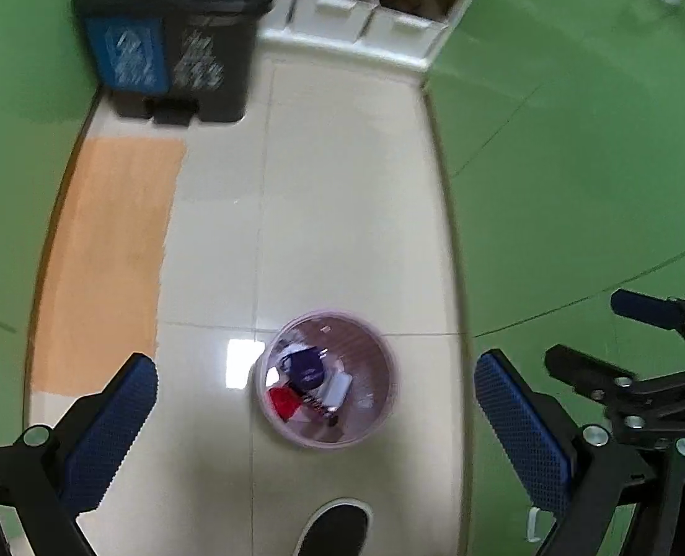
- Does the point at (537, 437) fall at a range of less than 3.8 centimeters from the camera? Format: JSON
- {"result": false}
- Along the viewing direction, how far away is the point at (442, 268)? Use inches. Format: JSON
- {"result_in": 35.6}
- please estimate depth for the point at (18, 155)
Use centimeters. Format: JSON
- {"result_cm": 45.7}
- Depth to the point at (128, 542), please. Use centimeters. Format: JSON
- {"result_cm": 52.9}
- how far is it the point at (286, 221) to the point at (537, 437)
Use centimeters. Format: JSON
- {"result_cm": 78.6}
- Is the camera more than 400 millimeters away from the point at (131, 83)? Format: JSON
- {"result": true}
